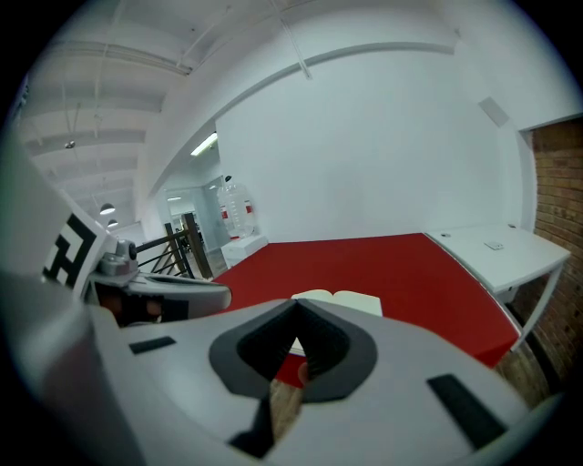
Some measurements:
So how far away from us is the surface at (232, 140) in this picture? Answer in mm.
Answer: approximately 1116 millimeters
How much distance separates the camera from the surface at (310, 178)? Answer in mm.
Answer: approximately 929 millimeters
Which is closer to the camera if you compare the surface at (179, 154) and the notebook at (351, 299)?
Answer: the notebook at (351, 299)
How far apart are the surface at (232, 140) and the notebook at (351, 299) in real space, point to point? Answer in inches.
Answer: approximately 59.5 inches
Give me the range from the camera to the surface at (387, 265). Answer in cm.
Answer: approximately 52.4 centimeters
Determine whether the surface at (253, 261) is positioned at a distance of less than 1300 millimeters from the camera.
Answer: yes
